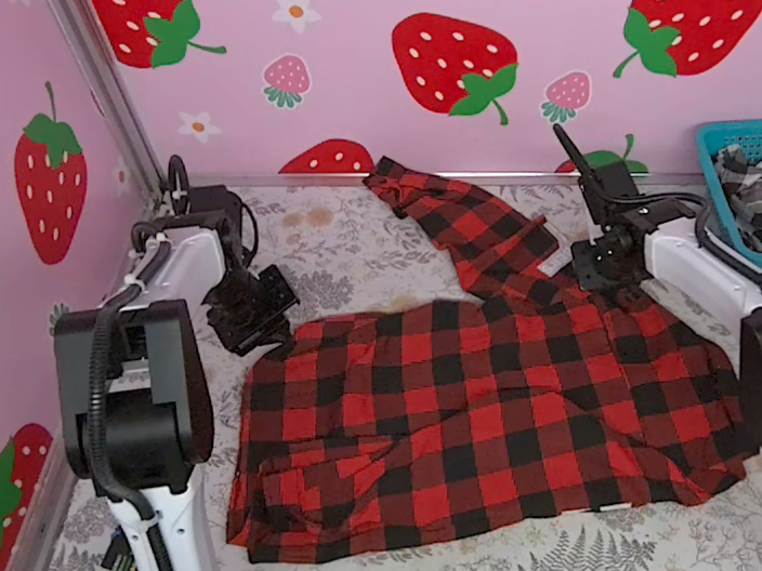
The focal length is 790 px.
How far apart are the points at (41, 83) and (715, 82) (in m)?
0.898
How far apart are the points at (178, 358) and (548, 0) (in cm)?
68.9
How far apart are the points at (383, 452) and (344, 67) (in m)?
0.539
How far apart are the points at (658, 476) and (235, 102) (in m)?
0.783
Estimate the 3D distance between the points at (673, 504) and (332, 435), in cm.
40.8
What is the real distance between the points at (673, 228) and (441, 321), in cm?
35.6
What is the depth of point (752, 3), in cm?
104.3
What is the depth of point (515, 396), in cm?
95.5
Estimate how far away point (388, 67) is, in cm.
111.4
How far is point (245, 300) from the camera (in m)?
0.881
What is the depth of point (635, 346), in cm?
104.3
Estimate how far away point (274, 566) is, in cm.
86.0
